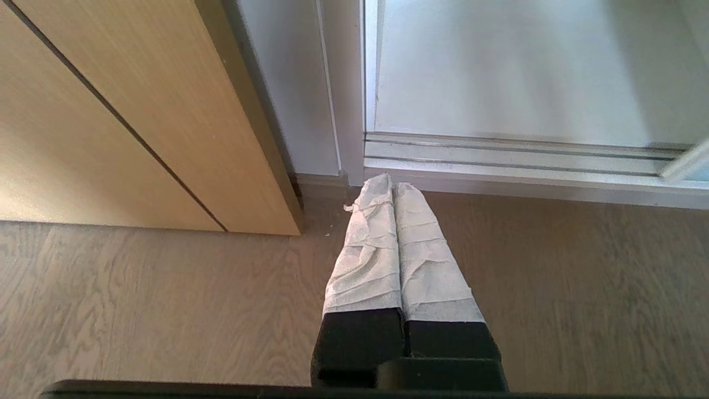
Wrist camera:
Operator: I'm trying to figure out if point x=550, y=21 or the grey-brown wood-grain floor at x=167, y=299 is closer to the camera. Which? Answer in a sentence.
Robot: Pretty sure it's the grey-brown wood-grain floor at x=167, y=299.
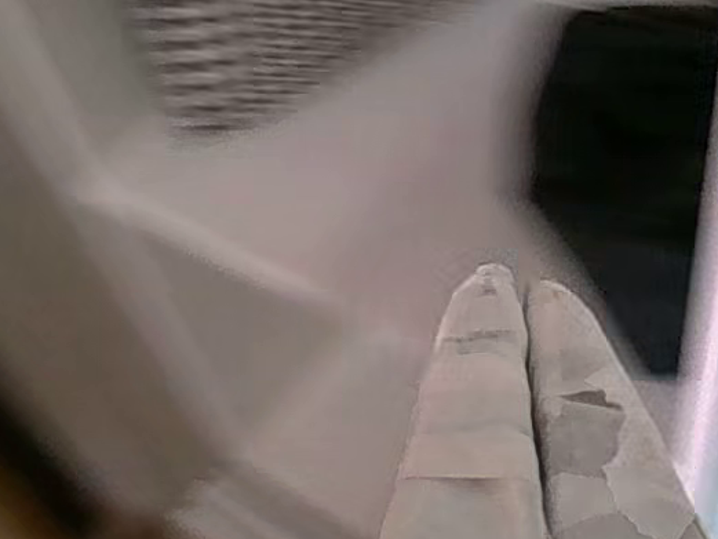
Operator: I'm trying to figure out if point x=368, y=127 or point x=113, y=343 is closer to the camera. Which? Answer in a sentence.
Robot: Pretty sure it's point x=368, y=127.
